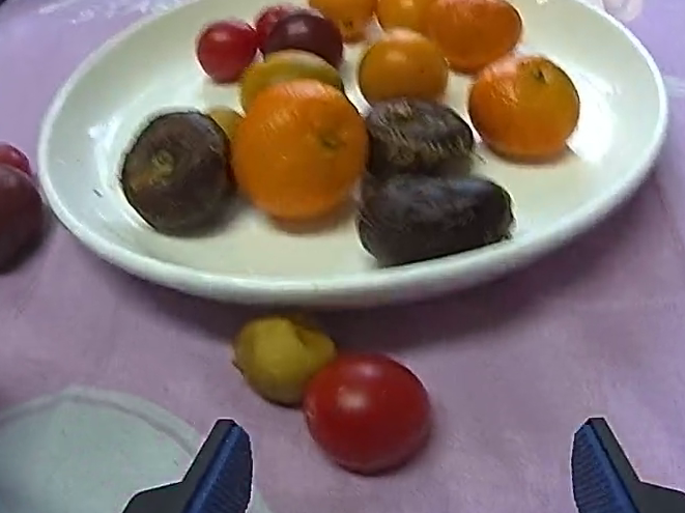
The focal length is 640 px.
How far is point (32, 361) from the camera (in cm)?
18.7
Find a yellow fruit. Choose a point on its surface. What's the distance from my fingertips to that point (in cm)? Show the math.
Where the fingertips would meet: at (418, 444), depth: about 12.9 cm
Yellow fruit: at (292, 65), depth: about 23.2 cm
Forward = object depth - fingertip depth = 23.2 - 12.9 = 10.3 cm
Right of the fingertips: about -4.7 cm
Down from the fingertips: about -11.4 cm
Total distance = sqrt(forward^2 + right^2 + down^2) = sqrt(10.3^2 + (-4.7)^2 + (-11.4)^2) = 16.1 cm
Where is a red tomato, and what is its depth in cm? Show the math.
Pixel: (367, 406)
Edge pixels: (324, 367), (412, 455)
Span in pixels = sqrt((412 - 324)^2 + (455 - 367)^2) = 124 px
True span: about 3.1 cm
Depth = focal length * true span / span in pixels = 640 * 3.1 / 124 = 16.0 cm
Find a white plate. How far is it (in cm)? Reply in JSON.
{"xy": [142, 75], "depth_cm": 28.5}
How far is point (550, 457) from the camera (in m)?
0.161
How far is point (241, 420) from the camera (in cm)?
17.2
